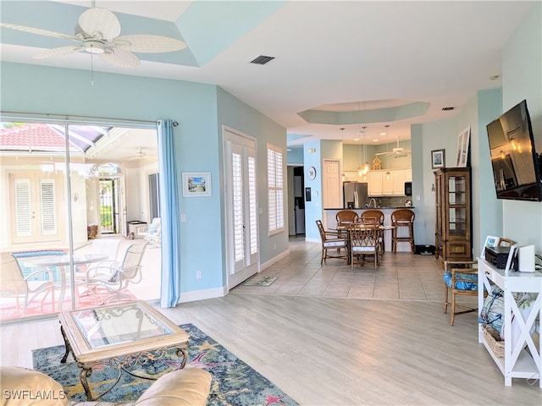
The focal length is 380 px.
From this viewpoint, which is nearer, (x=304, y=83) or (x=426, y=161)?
(x=304, y=83)

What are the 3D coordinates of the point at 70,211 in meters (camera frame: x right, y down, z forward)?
(-2.45, 0.11, 4.63)

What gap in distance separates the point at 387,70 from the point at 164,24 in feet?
8.94

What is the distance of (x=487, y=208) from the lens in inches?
225

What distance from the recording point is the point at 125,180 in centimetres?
507

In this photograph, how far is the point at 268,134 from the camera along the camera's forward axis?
7.61 m

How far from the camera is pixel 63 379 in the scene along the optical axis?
296 centimetres

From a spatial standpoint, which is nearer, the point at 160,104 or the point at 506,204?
the point at 506,204

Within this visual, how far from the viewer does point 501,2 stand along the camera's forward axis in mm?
3119

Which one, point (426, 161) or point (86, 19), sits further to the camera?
point (426, 161)

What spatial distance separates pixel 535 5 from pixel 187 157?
398 centimetres

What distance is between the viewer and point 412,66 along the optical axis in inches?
183

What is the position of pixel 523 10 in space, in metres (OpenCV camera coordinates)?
(2.16, -1.64, 3.24)

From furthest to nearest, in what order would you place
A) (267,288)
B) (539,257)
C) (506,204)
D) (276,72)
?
(267,288)
(276,72)
(506,204)
(539,257)

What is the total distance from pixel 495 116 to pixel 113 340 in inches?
235

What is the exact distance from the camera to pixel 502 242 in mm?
3676

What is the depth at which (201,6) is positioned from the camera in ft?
12.4

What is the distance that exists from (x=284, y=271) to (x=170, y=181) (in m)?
2.94

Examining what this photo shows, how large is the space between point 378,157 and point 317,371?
10.7 meters

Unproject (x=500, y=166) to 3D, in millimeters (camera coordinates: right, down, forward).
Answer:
(2146, -344, 3539)

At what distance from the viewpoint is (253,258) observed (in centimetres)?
664

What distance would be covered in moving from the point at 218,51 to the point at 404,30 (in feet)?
6.24

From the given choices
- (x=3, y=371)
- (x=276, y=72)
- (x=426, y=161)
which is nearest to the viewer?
(x=3, y=371)
